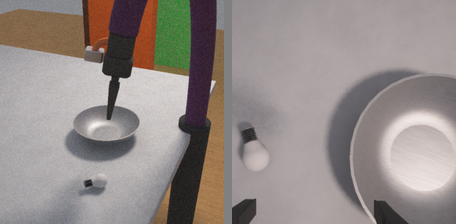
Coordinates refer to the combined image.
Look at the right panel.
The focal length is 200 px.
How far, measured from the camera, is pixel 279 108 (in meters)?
0.256

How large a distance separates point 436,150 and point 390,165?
0.196 feet

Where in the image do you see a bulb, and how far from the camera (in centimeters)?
[254, 151], 21.8 centimeters

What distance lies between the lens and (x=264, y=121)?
25.2cm

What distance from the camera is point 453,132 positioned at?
256 mm

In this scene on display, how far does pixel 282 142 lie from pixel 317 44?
139mm

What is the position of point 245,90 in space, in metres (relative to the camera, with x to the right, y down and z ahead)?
(-0.129, -0.028, 0.257)

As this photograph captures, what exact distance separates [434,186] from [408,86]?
0.122 m

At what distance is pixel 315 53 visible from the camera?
270 millimetres

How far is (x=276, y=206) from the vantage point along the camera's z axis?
0.237 metres

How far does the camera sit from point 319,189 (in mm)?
242

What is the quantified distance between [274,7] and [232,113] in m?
0.158

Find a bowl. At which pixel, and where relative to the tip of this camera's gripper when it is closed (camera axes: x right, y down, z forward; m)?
(421, 150), offset (0.109, -0.003, 0.147)

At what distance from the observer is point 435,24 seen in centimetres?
28.4

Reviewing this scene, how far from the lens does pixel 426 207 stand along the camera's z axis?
23.7 cm

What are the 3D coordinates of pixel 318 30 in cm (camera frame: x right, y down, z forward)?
(-3.5, -11.3, 27.5)
